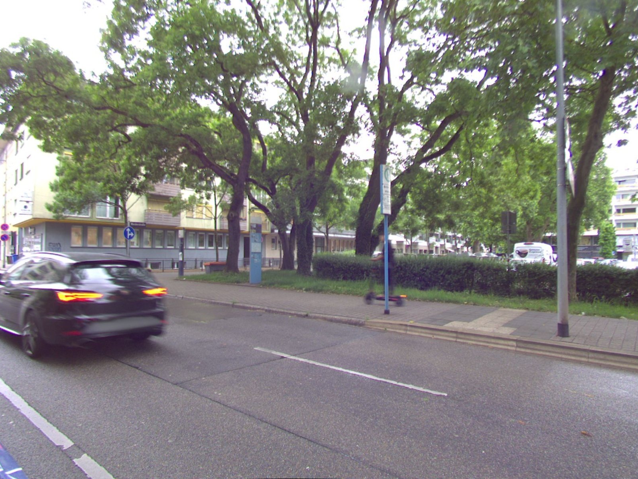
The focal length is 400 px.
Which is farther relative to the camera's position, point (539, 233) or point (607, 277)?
point (539, 233)

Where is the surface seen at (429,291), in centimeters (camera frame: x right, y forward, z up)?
(359, 1322, -164)

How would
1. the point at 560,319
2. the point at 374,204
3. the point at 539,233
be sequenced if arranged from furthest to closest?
the point at 539,233 > the point at 374,204 > the point at 560,319

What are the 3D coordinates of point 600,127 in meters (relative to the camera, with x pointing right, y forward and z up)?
(7.61, 11.23, 2.95)

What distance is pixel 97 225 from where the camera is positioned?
33958 mm

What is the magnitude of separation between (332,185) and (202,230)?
27655mm

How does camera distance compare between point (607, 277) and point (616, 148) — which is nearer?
point (607, 277)

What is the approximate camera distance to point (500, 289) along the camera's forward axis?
1326cm

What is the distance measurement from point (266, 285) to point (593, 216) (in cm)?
5073

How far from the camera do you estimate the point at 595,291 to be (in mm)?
11803

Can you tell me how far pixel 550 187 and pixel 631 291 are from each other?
175ft

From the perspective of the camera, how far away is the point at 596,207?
50865 millimetres

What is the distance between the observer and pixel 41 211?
97.6 ft

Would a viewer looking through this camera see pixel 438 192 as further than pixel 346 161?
No

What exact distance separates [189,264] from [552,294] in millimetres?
36065

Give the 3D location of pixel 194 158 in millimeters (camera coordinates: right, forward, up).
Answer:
(-7046, 22130, 4442)

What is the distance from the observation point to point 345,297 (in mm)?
12559

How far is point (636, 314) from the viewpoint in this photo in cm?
899

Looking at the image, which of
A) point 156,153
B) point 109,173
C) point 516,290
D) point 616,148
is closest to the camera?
point 516,290

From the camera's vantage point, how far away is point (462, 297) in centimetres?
1117

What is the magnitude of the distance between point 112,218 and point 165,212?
509 centimetres

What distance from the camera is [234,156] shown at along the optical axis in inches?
906

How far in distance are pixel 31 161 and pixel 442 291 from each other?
32974 mm
